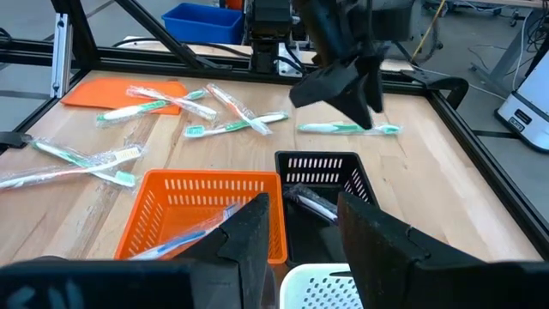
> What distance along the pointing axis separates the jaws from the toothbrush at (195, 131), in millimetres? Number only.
339
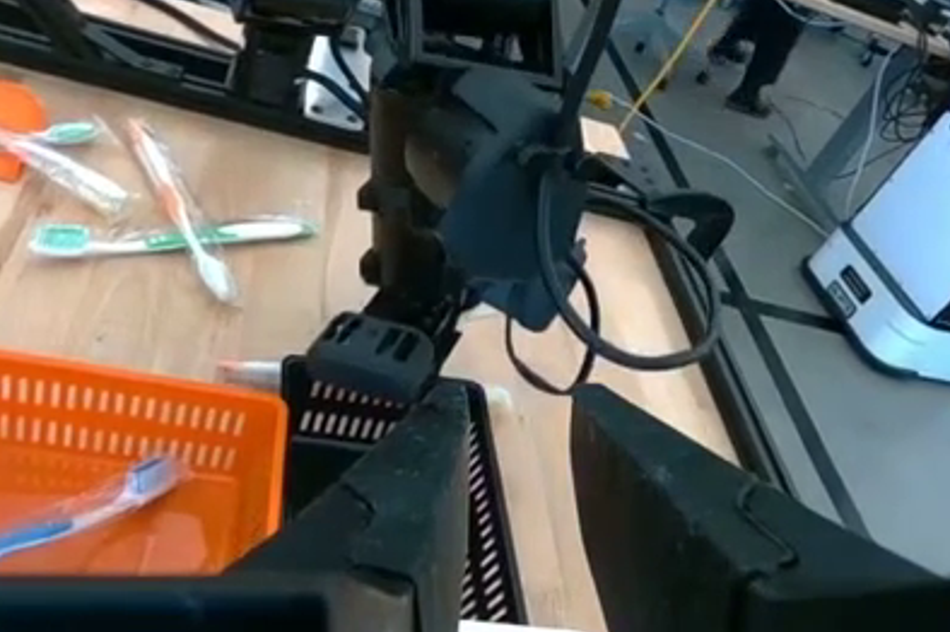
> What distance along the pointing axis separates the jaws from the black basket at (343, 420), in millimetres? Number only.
274
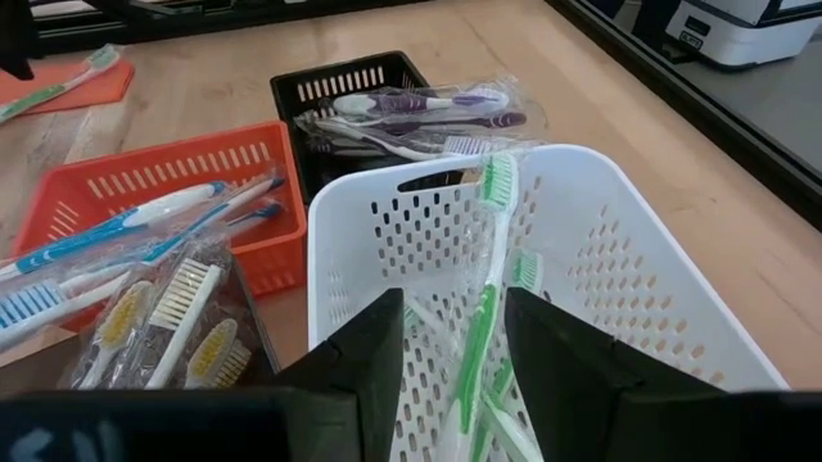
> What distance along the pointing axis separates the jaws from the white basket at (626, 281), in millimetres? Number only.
80
